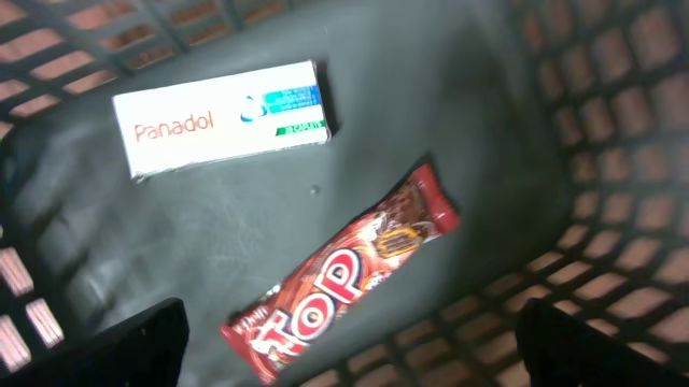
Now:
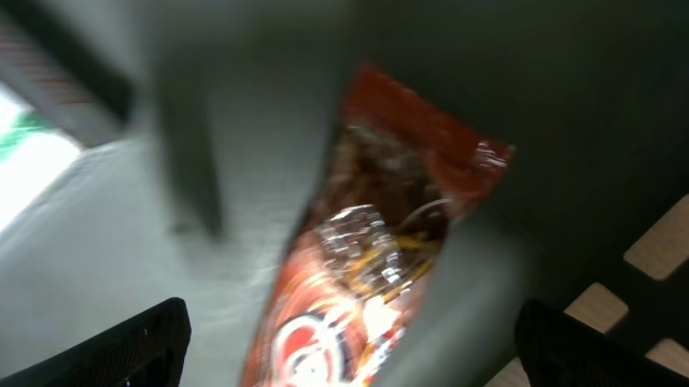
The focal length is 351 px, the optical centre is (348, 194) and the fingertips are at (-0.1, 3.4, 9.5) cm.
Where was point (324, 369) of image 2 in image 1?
[346, 277]
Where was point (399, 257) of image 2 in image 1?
[404, 238]
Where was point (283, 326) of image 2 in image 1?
[337, 250]
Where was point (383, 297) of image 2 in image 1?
[388, 254]
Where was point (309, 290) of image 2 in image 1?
[358, 239]
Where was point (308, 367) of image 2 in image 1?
[339, 273]
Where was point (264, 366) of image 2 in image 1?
[317, 266]
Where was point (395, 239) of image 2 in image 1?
[407, 228]
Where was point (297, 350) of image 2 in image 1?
[338, 264]
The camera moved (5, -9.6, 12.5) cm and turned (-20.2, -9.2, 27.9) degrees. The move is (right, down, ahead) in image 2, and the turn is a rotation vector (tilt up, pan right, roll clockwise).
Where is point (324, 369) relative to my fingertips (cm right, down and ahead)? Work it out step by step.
Match in image 1: (346, 277)
Lens distortion: small
Corrected for the turn = (346, 277) rotated by (20.2, 9.2, -27.9) degrees = (410, 134)
Parallax in y = 134 - 369 = -235 px
Pixels from centre = 134 - 194 = -60 px
Depth = (focal length · move down - pixels from centre · move ahead) / parallax = (351 · (-9.6) - (-60) · 12.5) / (-235) = (-3369.6 - (-750)) / (-235) = -2619.6 / (-235) = 11.1 cm
Right of the camera = (x - centre x) · depth / focal length = (324 - 348) · 11.1 / 351 = -0.8 cm
Down from the camera = (y - centre y) · depth / focal length = (369 - 194) · 11.1 / 351 = 5.5 cm
From the fingertips = (right, down, depth) - fingertips = (-0.8, 5.5, 11.1) - (-0.1, 3.4, 9.5) = (-0.7, 2.1, 1.6) cm
Between the fingers? no
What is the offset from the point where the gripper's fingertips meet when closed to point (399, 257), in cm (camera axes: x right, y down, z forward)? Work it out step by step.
Match in image 1: (404, 238)
Lens distortion: small
Corrected for the turn = (404, 238) rotated by (20.2, 9.2, -27.9) degrees = (449, 68)
Parallax in y = 68 - 257 = -189 px
Pixels from centre = 68 - 194 = -126 px
Depth = (focal length · move down - pixels from centre · move ahead) / parallax = (351 · (-9.6) - (-126) · 12.5) / (-189) = (-3369.6 - (-1575)) / (-189) = -1794.6 / (-189) = 9.5 cm
Right of the camera = (x - centre x) · depth / focal length = (399 - 348) · 9.5 / 351 = 1.4 cm
Down from the camera = (y - centre y) · depth / focal length = (257 - 194) · 9.5 / 351 = 1.7 cm
From the fingertips = (right, down, depth) - fingertips = (1.4, 1.7, 9.5) - (-0.1, 3.4, 9.5) = (1.5, -1.7, 0.0) cm
Between the fingers? maybe
